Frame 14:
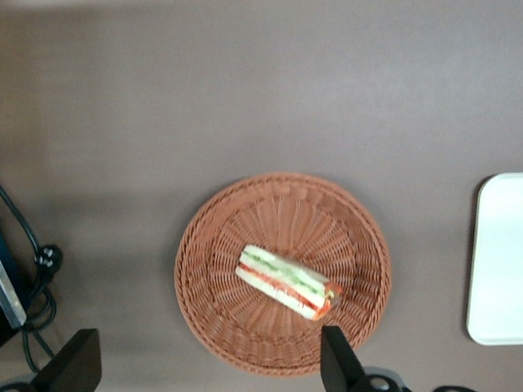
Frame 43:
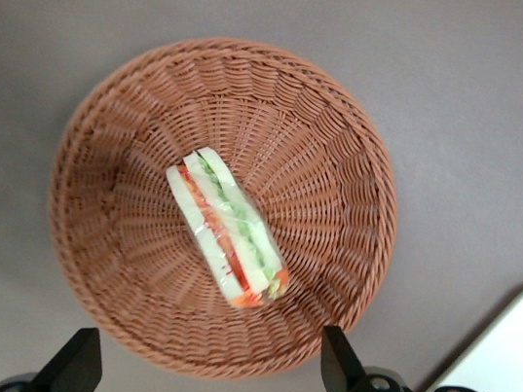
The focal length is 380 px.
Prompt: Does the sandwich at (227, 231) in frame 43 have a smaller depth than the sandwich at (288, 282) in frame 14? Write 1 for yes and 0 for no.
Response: 1

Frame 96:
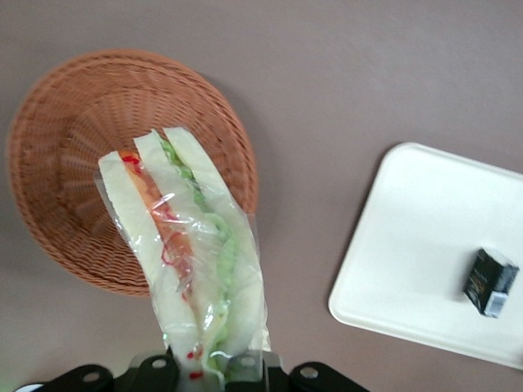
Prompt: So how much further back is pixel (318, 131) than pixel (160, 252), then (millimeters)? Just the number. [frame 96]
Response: 344

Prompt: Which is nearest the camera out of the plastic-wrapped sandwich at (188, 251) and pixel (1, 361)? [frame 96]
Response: plastic-wrapped sandwich at (188, 251)

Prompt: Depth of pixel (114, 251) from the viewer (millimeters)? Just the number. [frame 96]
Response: 505

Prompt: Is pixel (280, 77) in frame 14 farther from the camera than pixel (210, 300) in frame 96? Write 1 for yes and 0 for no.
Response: 1

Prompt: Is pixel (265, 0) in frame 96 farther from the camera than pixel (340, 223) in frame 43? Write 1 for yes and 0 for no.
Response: 1

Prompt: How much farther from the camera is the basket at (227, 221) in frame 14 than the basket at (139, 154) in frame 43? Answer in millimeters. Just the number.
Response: 192

